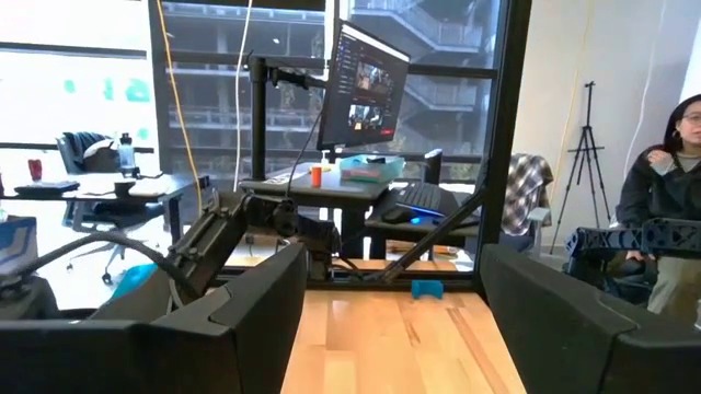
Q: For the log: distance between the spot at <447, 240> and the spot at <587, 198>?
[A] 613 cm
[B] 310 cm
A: [B]
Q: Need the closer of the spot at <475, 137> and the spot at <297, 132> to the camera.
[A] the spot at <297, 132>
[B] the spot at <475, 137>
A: [A]
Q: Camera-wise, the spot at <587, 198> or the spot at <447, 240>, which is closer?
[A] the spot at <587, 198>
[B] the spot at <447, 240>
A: [B]
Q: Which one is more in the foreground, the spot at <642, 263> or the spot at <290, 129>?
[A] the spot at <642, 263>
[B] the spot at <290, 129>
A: [A]
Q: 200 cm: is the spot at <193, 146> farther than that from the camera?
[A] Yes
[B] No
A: [A]
